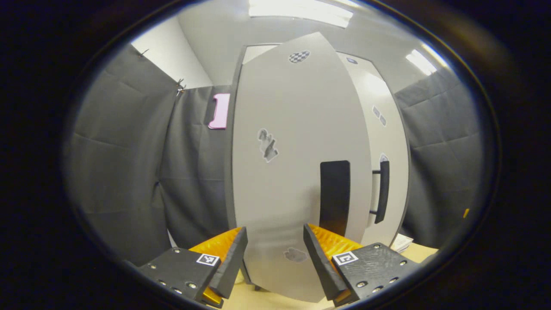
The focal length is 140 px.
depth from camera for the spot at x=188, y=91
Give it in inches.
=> approx. 35.4 inches
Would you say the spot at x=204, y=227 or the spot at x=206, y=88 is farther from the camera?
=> the spot at x=206, y=88
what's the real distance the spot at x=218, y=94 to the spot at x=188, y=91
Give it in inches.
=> approx. 11.9 inches
